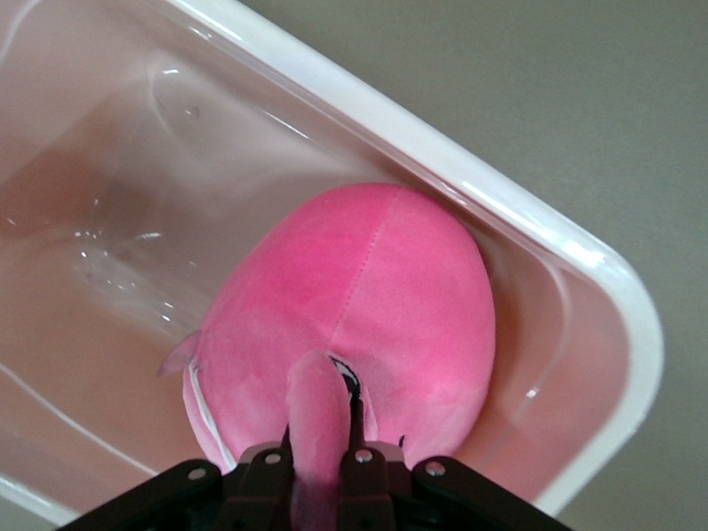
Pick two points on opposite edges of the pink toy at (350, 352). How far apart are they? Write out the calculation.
True size ≈ 13.0 cm
Endpoints: (239, 266), (462, 438)
Apparent size = √((462 - 239)² + (438 - 266)²) = 282 px
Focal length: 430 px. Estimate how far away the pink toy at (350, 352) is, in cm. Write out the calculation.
Depth = focal length × true size / apparent size = 430 × 13.0 / 282 = 19.8 cm
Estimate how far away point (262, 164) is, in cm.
29.1
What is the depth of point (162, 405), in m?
0.278
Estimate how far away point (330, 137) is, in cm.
28.0
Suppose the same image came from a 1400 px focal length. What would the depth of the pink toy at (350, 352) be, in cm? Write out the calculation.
Depth = focal length × true size / apparent size = 1400 × 13.0 / 282 = 64.5 cm
